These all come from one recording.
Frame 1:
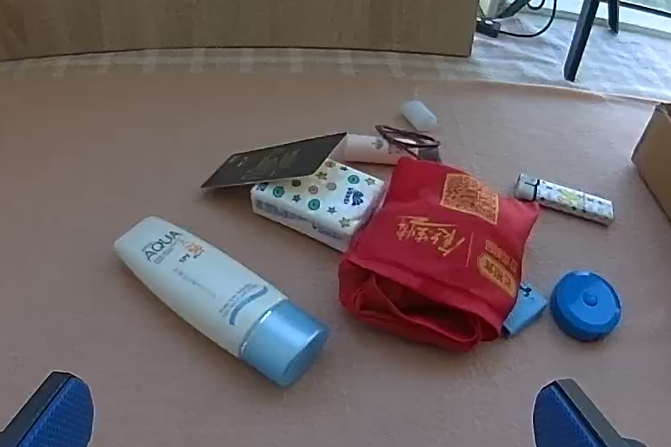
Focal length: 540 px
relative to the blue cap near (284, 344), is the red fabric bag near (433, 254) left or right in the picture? Right.
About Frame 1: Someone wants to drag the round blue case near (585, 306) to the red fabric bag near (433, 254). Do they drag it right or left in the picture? Left.
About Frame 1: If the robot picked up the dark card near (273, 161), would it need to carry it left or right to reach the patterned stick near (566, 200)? Right.
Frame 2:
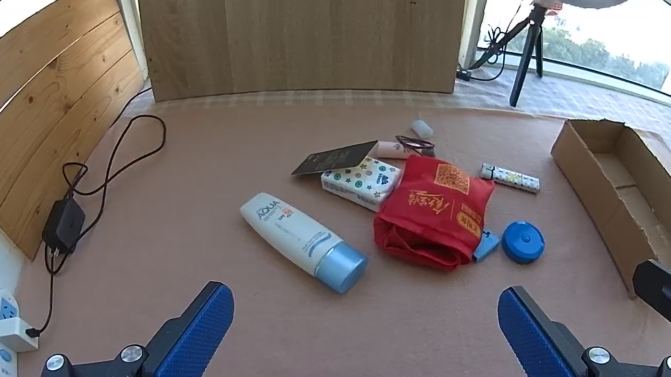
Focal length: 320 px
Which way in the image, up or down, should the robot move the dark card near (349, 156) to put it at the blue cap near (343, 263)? Down.
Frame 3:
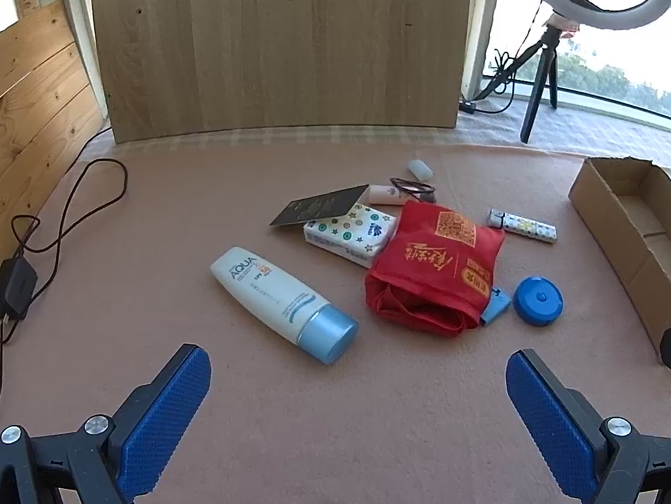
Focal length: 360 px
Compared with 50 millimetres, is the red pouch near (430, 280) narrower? No.
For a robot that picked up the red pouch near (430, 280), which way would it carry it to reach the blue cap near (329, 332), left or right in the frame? Left.
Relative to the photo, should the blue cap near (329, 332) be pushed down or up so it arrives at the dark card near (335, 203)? Up.
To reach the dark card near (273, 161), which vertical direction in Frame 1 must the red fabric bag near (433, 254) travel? Up.
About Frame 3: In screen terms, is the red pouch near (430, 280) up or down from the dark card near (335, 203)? Down.
